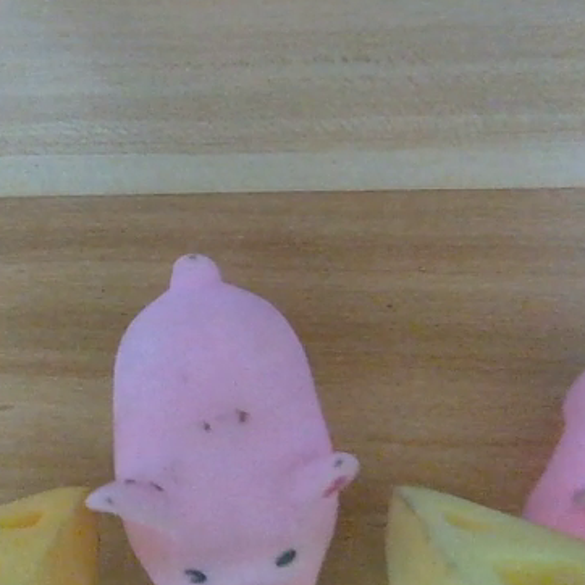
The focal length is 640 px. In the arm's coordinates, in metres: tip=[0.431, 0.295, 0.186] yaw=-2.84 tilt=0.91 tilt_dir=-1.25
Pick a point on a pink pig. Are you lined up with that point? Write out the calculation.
Pink pig: pixel (220, 438)
Going straight down, the gripper lands at: (243, 519)
Gap right in the picture ≈ -0.003 m
Gap up in the picture ≈ 0.007 m
Picture right, in the arm's axes = (cos(yaw), sin(yaw)) = (cos(-2.84), sin(-2.84)) = (-0.955, -0.297)
Picture up, in the arm's axes = (-sin(yaw), cos(yaw)) = (0.297, -0.955)
Move = gap right × picture right + gap up × picture up = -0.003 × (-0.955, -0.297) + 0.007 × (0.297, -0.955) = (0.005, -0.006) m
Goal = tip + move = (0.431, 0.295) + (0.005, -0.006) = (0.436, 0.289) m
Length of the move = √(0.005² + (-0.006)²) = 0.008 m
Lined up (within 0.02 m)? 0.008 < 0.02, so yes
